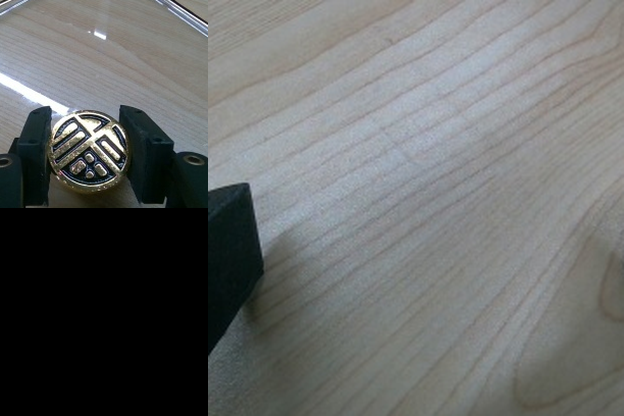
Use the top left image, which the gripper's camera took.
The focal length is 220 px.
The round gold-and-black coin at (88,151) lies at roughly 8cm from the camera.
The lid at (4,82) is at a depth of 13cm.
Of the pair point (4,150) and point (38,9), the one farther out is point (38,9).
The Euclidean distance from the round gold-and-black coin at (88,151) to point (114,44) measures 9cm.
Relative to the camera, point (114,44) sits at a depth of 15cm.
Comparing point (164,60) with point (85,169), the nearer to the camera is point (85,169).
